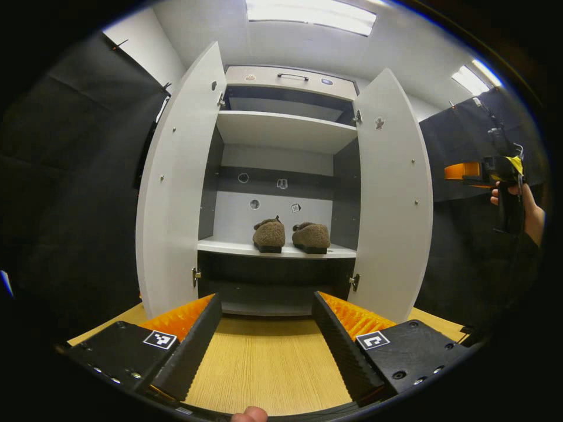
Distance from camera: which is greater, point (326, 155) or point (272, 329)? point (326, 155)
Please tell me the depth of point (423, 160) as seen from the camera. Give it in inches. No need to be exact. 11 inches
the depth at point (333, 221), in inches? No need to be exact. 29 inches
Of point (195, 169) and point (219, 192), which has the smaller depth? point (195, 169)
